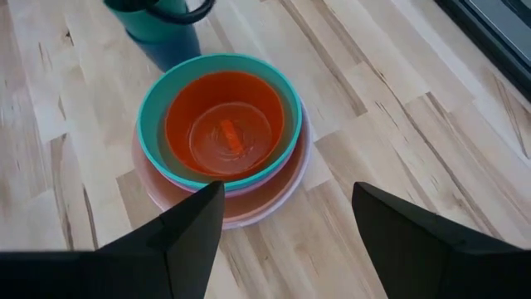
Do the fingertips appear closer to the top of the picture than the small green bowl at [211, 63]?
no

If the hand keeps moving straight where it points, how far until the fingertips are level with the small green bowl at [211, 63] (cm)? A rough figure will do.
20 cm

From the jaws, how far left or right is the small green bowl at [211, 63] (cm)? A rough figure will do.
7 cm left

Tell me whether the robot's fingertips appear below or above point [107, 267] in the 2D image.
above

